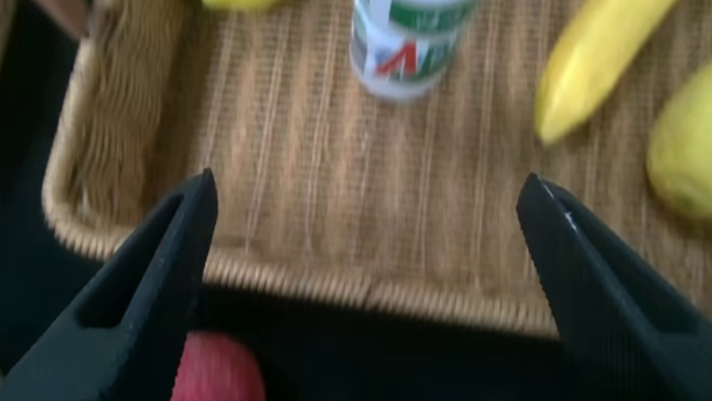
[request] Which has the larger depth value, point 618,211 or the bottle at 421,23? Tell me briefly.
[reply] It's point 618,211.
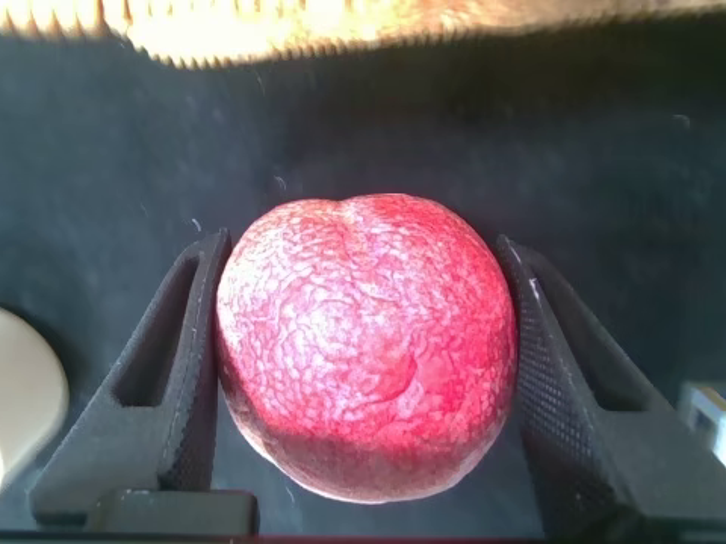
[request] Which has the larger depth value, the red apple at 365,361 or point 670,230? Tell me briefly.
[reply] It's point 670,230.
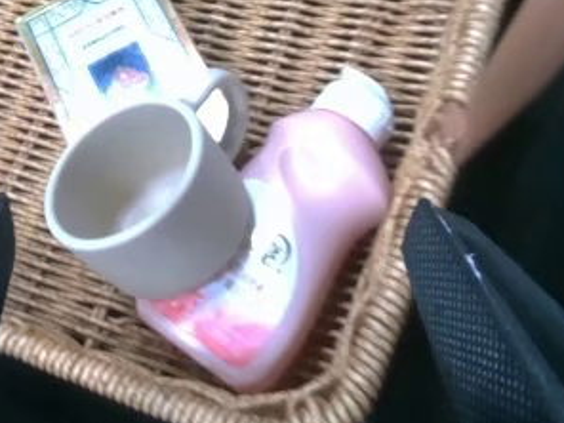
[request] Which has the larger depth value, the pink bottle at 290,265 or point 46,107? Tell me briefly.
[reply] It's point 46,107.
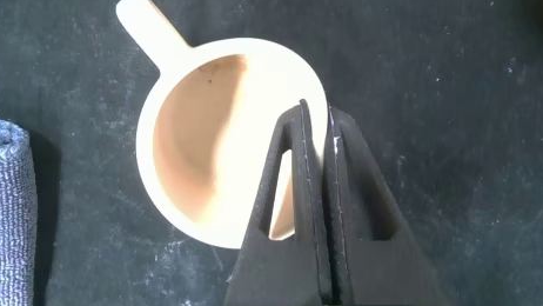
[request] Which has the larger depth value, point 363,268 or point 6,203? Tell me briefly.
[reply] It's point 6,203.
